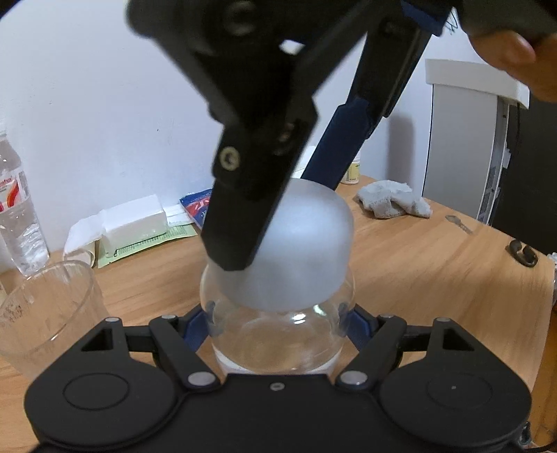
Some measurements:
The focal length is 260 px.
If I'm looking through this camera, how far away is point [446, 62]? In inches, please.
15.4 in.
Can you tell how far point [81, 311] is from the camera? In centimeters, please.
9.6 cm.
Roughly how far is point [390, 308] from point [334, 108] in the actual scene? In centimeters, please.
45.4 cm.
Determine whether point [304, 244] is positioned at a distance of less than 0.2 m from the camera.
Yes.
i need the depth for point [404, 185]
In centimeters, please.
44.5 cm.
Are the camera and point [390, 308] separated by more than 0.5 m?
No.
